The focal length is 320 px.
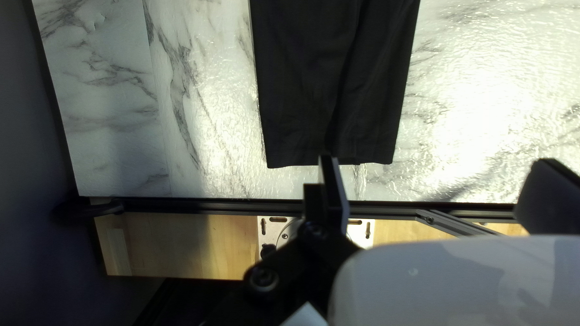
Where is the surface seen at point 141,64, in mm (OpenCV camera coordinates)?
(-209, -151, 464)

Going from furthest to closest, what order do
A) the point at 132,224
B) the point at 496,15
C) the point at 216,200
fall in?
the point at 132,224 > the point at 216,200 > the point at 496,15

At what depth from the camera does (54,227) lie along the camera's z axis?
53.1cm

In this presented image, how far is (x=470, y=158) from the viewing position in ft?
1.54

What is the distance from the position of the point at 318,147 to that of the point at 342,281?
0.40 meters

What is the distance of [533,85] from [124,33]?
21.55 inches

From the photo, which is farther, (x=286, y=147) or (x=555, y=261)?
(x=286, y=147)

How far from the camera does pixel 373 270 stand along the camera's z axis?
0.08 m

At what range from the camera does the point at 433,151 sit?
47.1cm

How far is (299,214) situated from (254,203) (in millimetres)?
74

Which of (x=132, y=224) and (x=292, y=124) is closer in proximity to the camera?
(x=292, y=124)

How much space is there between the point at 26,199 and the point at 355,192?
0.48 metres

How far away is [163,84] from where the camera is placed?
471mm

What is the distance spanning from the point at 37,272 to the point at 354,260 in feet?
1.96

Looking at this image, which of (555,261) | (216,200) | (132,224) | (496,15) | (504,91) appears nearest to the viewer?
(555,261)

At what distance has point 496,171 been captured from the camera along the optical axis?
47.2 cm

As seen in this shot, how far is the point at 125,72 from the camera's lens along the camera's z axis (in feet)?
1.54

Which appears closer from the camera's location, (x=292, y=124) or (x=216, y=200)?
(x=292, y=124)

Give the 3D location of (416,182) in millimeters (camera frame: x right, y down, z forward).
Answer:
(185, 15, 489)

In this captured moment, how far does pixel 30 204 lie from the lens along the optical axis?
48.9 cm

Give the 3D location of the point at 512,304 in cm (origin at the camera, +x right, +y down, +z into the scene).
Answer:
(4.5, 2.7, 6.7)

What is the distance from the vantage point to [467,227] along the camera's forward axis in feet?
1.46

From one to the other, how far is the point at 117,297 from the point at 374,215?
0.56 metres
